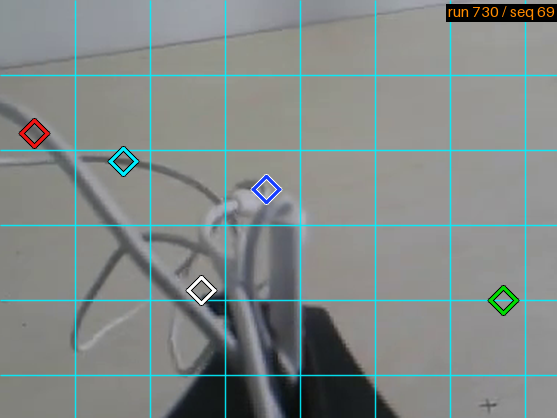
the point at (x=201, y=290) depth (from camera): 45.3 centimetres
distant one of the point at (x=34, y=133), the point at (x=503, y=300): The point at (x=34, y=133)
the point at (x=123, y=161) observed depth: 52.3 centimetres
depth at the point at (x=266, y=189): 50.7 centimetres
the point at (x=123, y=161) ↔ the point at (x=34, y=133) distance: 7.2 centimetres
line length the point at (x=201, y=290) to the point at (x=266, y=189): 9.2 centimetres
